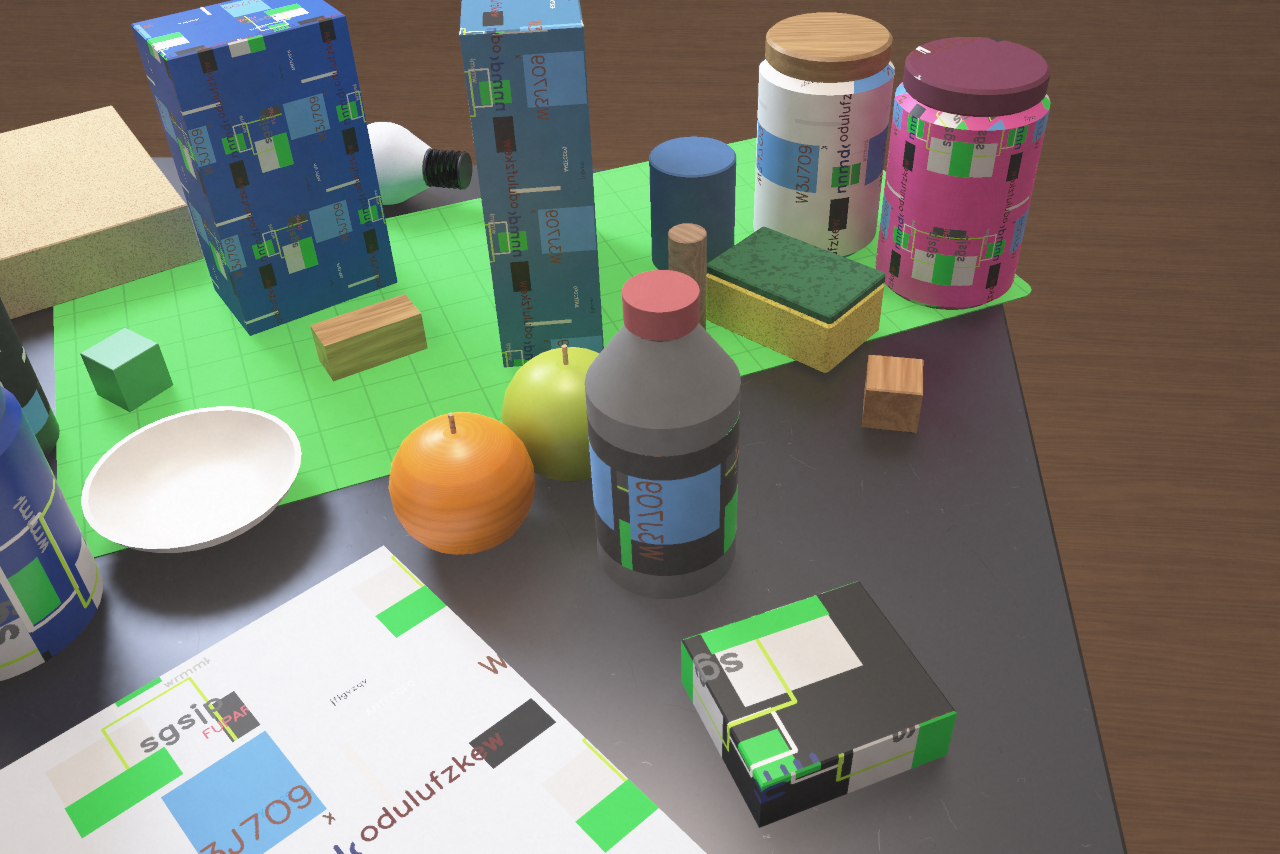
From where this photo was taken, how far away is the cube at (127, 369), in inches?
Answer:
24.0
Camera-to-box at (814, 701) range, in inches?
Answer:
16.9
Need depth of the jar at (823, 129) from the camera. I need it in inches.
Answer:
25.8
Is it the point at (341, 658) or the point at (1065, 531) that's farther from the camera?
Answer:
point at (1065, 531)
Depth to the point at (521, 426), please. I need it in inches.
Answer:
21.1
